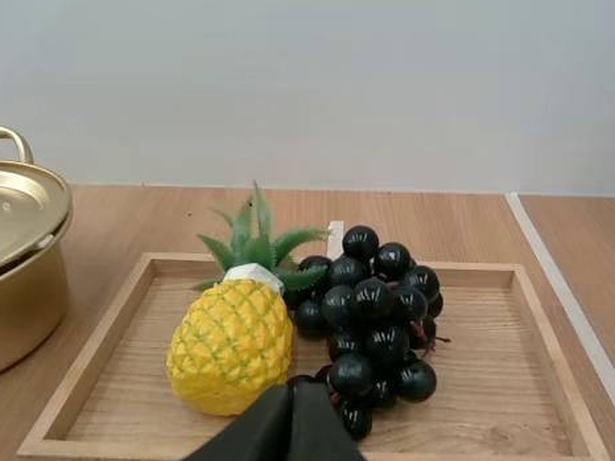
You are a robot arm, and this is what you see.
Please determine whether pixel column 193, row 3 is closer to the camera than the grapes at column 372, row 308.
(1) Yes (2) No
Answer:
(2) No
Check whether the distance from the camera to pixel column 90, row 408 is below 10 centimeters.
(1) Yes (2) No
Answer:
(2) No
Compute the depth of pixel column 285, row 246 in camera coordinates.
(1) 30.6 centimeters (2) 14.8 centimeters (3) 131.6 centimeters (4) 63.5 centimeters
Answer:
(1) 30.6 centimeters
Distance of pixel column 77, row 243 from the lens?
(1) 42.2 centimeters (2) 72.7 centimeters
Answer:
(1) 42.2 centimeters
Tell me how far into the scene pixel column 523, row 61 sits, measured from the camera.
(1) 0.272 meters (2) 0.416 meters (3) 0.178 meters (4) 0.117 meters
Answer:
(2) 0.416 meters
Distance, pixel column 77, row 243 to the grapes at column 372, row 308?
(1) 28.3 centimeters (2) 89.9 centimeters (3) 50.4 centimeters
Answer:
(1) 28.3 centimeters
